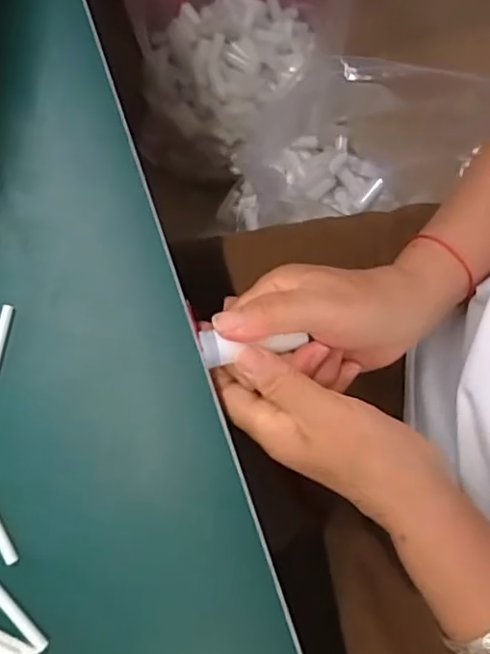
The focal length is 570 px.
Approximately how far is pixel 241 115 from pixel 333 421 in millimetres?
723

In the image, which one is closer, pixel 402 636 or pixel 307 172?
pixel 402 636

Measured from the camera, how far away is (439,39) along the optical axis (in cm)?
115.0

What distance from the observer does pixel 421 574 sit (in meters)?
0.28

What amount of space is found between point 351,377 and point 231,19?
2.717 feet

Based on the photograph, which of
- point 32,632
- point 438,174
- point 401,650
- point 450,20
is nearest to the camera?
point 32,632

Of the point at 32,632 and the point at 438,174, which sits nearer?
the point at 32,632

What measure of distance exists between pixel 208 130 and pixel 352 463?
0.79 meters

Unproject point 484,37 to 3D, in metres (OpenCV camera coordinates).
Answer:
(0.499, -0.603, 1.173)

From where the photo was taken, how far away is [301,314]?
11.50 inches

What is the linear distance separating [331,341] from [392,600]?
0.20 m

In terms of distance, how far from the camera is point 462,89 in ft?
2.06

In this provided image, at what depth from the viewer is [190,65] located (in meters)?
0.94

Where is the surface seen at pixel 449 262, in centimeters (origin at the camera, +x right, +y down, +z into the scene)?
(11.7, -3.7, 32.5)

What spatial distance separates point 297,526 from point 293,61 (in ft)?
2.62

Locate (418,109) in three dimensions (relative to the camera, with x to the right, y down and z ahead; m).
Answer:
(0.209, -0.262, 0.681)

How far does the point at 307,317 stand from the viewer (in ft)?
0.96

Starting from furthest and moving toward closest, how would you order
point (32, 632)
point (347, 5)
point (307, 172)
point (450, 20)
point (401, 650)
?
point (450, 20) → point (347, 5) → point (307, 172) → point (401, 650) → point (32, 632)

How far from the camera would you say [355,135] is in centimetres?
87.7

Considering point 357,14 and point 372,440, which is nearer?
point 372,440

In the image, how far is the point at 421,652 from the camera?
36.4 centimetres

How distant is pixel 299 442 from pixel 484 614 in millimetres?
118

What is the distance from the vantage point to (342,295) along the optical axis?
0.963ft
